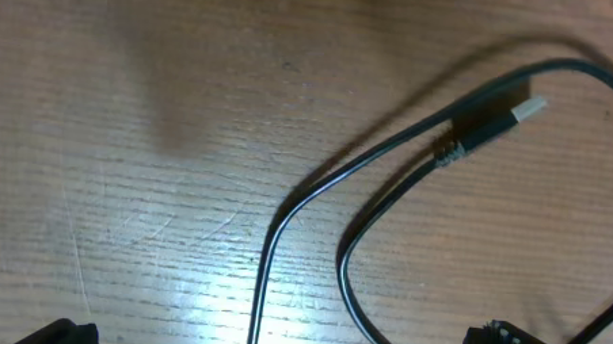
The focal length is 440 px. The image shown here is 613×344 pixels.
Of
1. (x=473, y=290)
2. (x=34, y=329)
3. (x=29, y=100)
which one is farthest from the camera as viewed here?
(x=473, y=290)

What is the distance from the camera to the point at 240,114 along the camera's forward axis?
0.165 meters

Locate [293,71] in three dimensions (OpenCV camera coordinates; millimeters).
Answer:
(-5, -37, 163)

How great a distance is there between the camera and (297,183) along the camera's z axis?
0.572ft

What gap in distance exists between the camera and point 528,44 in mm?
173

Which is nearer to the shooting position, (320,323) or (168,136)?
(168,136)

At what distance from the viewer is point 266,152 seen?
170 mm

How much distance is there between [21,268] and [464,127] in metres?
0.185

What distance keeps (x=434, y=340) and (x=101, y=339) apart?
149mm

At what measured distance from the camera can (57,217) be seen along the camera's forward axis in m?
0.164

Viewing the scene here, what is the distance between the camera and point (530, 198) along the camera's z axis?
7.51 inches

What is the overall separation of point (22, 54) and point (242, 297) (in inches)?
4.85

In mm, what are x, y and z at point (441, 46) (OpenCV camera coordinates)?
(50, -47, 169)

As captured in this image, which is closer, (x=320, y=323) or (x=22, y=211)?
(x=22, y=211)

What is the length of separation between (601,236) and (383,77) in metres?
0.125

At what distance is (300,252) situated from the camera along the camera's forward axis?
0.598ft

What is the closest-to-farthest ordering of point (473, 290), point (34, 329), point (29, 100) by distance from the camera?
point (29, 100), point (34, 329), point (473, 290)

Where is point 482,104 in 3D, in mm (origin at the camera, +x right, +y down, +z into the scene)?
(68, -26, 176)

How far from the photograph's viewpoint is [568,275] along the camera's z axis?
0.204 m

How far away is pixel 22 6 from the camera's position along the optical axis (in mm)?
145

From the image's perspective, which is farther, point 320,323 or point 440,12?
point 320,323

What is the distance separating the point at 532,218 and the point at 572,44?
0.072 metres

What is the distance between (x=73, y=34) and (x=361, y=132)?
0.357 feet
